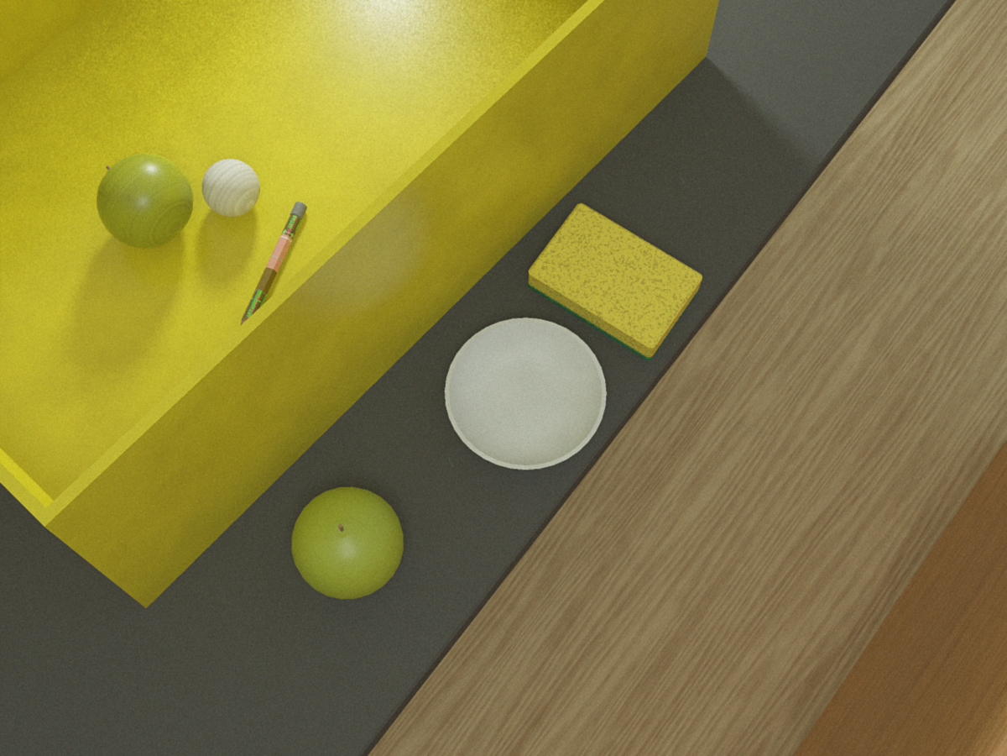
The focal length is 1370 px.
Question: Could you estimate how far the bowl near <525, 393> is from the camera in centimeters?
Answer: 98.9

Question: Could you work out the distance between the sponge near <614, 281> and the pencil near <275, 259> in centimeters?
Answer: 25.1

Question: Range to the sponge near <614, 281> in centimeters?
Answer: 99.5

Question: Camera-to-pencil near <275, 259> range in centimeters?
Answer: 101.8

